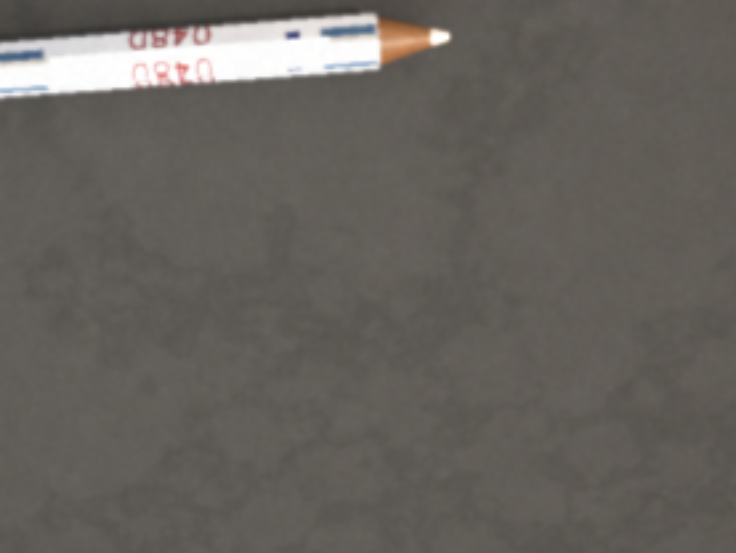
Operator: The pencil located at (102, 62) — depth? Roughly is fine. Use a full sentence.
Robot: The camera sees the pencil located at (102, 62) at a depth of 168mm.
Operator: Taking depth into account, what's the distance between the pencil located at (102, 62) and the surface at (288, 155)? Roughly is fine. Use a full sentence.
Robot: Going straight from the pencil located at (102, 62) to the surface at (288, 155) covers 35mm.
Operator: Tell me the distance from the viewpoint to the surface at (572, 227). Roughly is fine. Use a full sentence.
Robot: Along the camera's viewing axis, the surface at (572, 227) is 195mm out.
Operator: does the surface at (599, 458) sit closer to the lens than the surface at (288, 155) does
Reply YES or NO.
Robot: NO
